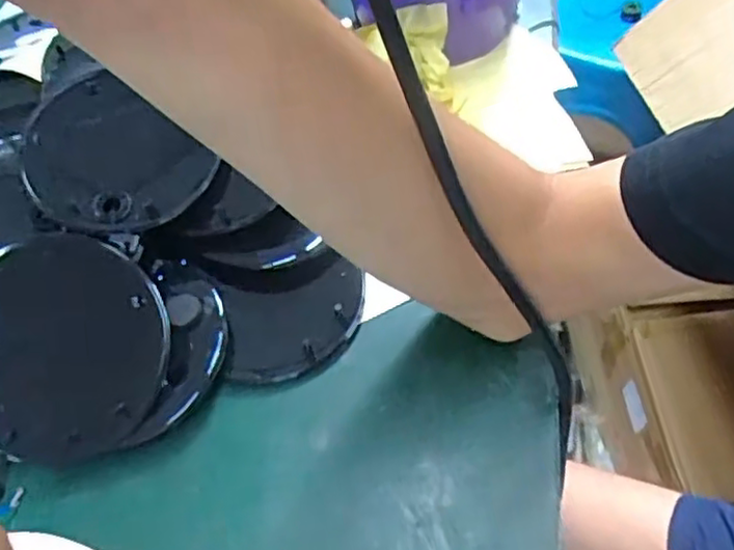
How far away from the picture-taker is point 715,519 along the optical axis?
556 mm

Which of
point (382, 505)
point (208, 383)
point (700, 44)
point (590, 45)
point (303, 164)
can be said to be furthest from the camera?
point (590, 45)

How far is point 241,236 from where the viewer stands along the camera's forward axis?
0.381 meters

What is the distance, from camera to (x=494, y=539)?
0.994 feet

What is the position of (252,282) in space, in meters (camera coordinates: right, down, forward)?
(-0.064, 0.004, 0.396)

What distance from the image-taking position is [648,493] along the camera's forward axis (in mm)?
620

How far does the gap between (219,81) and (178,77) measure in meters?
0.011

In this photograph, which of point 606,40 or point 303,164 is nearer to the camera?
point 303,164

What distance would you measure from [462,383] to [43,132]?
0.826 feet

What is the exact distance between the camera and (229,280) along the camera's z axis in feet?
1.298

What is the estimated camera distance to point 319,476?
325 millimetres

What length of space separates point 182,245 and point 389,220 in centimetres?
16.9

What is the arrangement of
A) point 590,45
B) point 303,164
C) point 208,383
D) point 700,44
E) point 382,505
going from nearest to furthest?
point 303,164
point 382,505
point 208,383
point 700,44
point 590,45

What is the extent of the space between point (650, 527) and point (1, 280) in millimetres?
519

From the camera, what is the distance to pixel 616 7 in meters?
1.063

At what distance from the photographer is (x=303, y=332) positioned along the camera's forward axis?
36.5 centimetres

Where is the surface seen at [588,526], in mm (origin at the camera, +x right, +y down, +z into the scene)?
(190, 217, 600)

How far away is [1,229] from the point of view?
378 mm

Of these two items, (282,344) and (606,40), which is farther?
(606,40)

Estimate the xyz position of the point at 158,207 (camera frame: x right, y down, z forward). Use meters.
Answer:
(-0.108, -0.035, 0.370)

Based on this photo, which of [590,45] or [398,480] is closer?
[398,480]

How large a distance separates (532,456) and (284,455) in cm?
11.5
